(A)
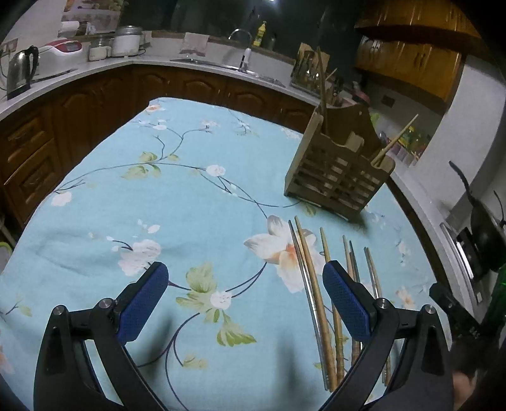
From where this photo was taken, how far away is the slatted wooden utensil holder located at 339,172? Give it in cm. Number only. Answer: 26.5
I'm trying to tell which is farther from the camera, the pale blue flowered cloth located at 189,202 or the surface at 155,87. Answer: surface at 155,87
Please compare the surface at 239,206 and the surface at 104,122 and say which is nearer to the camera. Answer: surface at 239,206
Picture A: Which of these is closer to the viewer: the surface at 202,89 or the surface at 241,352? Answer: surface at 241,352
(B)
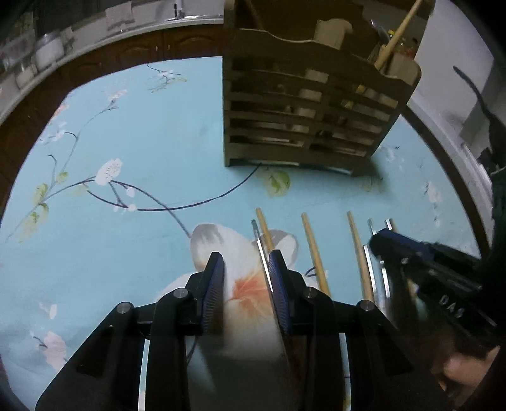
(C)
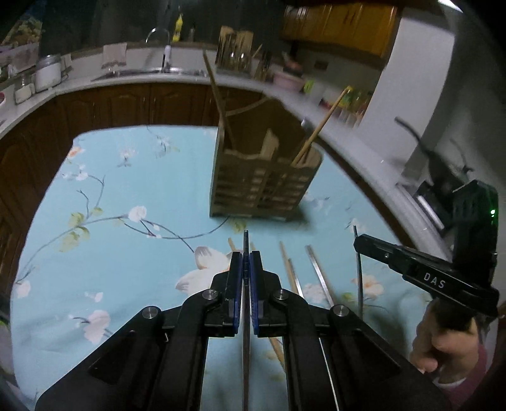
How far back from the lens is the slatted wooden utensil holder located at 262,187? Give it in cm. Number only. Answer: 27.8
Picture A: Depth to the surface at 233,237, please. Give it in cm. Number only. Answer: 22.0
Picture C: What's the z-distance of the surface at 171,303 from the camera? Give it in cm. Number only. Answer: 19.5
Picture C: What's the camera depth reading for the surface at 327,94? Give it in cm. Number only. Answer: 123.9
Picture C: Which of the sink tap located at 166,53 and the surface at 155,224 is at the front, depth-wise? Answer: surface at 155,224
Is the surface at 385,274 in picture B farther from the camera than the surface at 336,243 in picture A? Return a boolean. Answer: false
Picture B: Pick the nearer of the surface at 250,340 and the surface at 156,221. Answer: surface at 250,340
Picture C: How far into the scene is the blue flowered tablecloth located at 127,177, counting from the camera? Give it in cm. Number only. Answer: 31.9
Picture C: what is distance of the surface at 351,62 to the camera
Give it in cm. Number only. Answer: 94.7
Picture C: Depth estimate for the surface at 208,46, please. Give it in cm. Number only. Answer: 118.1
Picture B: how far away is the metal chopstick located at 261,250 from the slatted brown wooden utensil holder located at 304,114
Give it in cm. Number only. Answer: 10.2
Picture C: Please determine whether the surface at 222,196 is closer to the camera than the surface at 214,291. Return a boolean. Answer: false
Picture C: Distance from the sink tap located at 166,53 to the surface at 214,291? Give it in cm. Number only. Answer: 164.7
